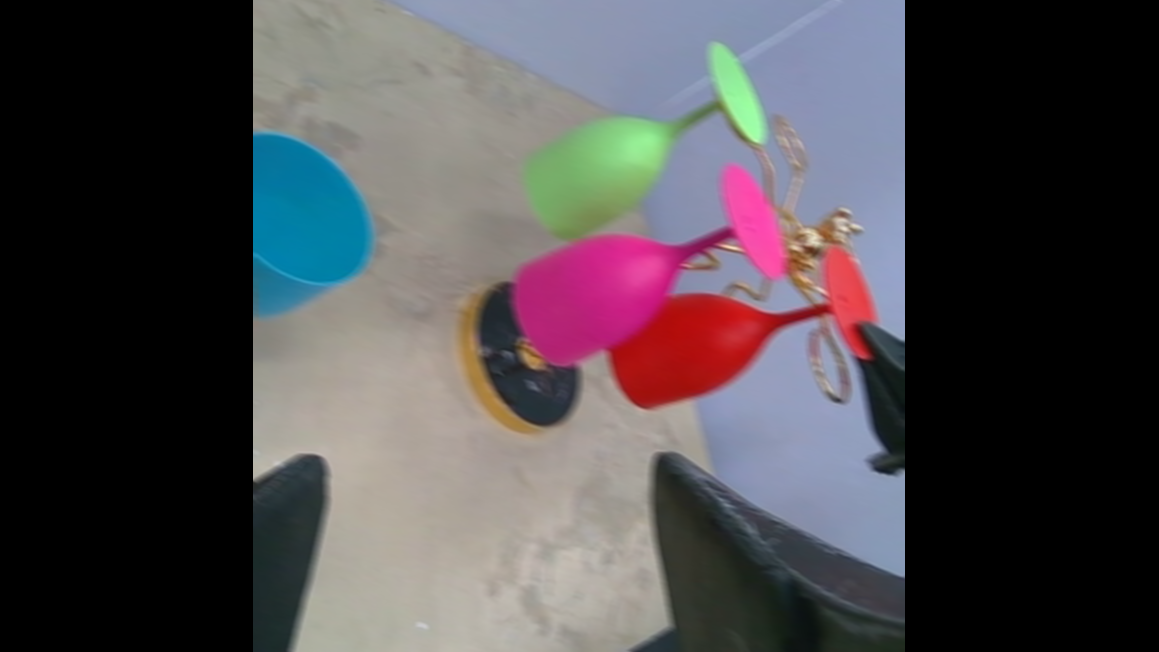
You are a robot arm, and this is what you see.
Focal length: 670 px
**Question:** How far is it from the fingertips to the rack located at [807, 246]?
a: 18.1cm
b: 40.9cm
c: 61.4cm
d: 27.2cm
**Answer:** b

